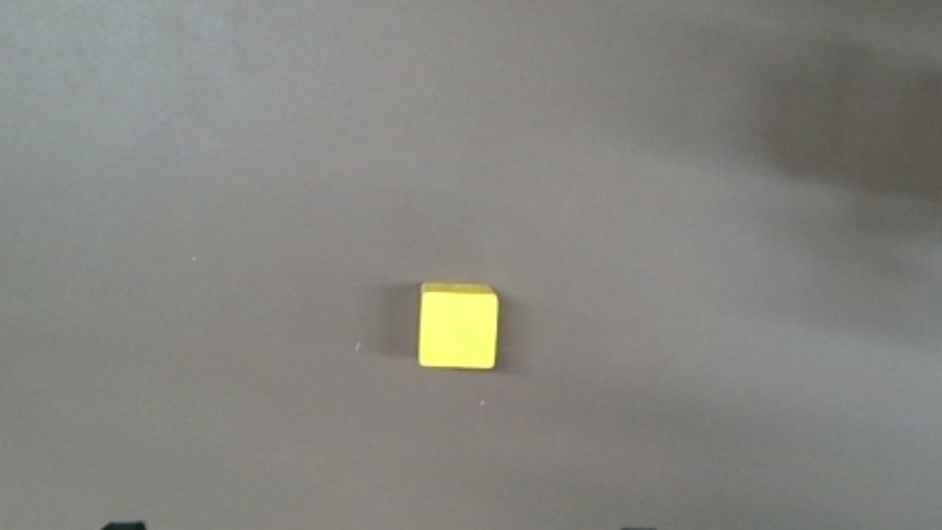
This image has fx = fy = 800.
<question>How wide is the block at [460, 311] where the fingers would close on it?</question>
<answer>0.050 m</answer>
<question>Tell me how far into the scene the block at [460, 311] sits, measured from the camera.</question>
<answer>0.521 m</answer>
